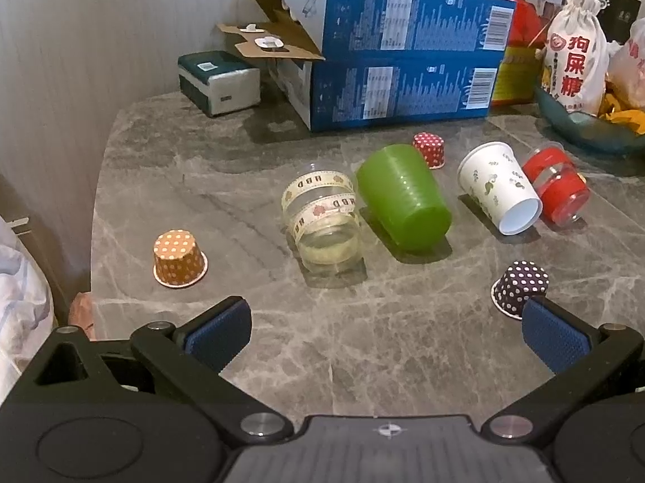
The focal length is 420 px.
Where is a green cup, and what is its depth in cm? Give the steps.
Pixel: (400, 189)
Endpoints: (377, 151), (433, 245)
Size in pixels = √((433 − 377)² + (245 − 151)²) = 109 px
Real size ≈ 10.0 cm
Depth = focal length × real size ÷ size in pixels = 420 × 10.0 ÷ 109 = 38.5 cm
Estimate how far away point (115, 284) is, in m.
0.299
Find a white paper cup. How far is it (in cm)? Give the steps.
Pixel: (490, 177)
Endpoints: (474, 148), (521, 231)
Size in pixels = √((521 − 474)² + (231 − 148)²) = 95 px
Real size ≈ 9.8 cm
Depth = focal length × real size ÷ size in pixels = 420 × 9.8 ÷ 95 = 43.3 cm
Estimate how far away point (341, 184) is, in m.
0.347
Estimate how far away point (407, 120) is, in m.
0.614
